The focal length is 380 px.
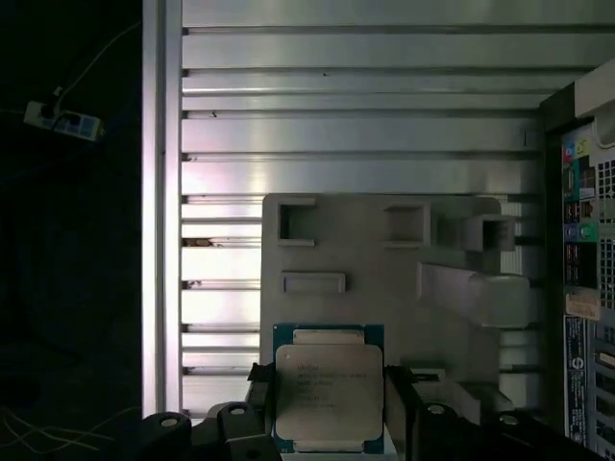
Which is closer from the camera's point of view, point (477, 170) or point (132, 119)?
point (477, 170)

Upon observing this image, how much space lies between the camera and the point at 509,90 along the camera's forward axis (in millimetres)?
352

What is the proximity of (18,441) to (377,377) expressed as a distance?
1498 mm

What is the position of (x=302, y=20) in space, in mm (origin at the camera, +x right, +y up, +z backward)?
(-5, 201, -353)

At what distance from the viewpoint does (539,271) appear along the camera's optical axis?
348mm

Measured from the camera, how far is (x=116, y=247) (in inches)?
45.63

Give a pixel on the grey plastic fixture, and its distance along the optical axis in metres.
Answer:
(384, 250), 0.343 metres

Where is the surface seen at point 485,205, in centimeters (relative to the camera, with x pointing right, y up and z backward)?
(16.3, 2.8, -34.5)

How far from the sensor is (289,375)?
0.146 metres

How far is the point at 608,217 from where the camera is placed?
28.2 cm

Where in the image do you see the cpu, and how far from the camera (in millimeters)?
(329, 389), 145 millimeters

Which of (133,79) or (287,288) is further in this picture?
(133,79)

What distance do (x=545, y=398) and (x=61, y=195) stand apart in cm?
129.4

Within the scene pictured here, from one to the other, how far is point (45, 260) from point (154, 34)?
107.3 cm

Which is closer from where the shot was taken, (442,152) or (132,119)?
(442,152)

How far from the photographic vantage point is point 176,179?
0.352 meters

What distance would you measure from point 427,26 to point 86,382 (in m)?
1.308

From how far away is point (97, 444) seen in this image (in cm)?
116.5

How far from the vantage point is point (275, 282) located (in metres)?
0.343
